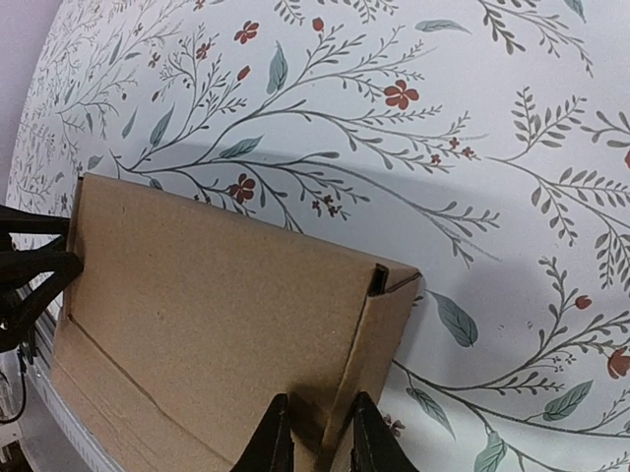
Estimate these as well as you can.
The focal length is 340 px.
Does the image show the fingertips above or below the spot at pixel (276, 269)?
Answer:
The fingertips appear below the spot at pixel (276, 269) in the image.
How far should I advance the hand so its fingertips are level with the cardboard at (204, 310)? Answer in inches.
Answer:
Looks like 1.0 inches.
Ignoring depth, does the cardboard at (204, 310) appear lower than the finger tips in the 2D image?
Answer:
No.
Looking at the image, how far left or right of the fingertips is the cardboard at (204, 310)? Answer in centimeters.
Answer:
It's 3.9 centimeters left.
